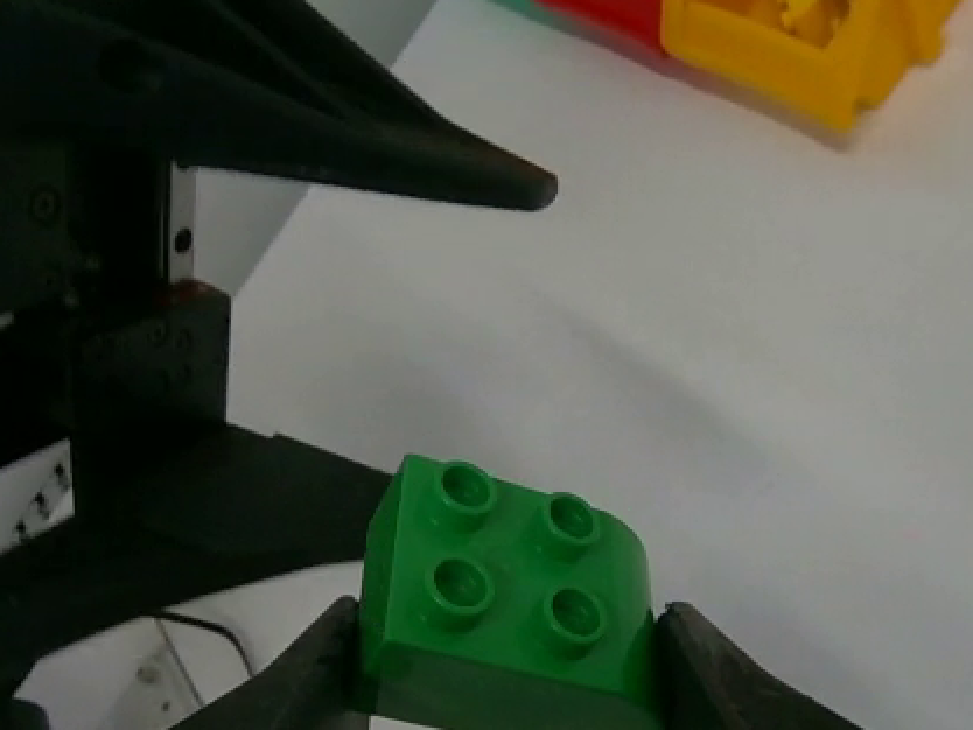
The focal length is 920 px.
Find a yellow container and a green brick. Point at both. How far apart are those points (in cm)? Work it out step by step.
Yellow container: at (813, 12), depth ≈ 41.8 cm
Green brick: at (507, 623), depth ≈ 12.1 cm
Offset across the image ≈ 26.9 cm
Depth offset = 41.8 − 12.1 = 29.7 cm
Total distance = √(offset across the image² + depth offset²) = √(26.9² + 29.7²) = 40.1 cm
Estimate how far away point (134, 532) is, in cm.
20.6
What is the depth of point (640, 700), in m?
0.123
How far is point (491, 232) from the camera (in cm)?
54.3
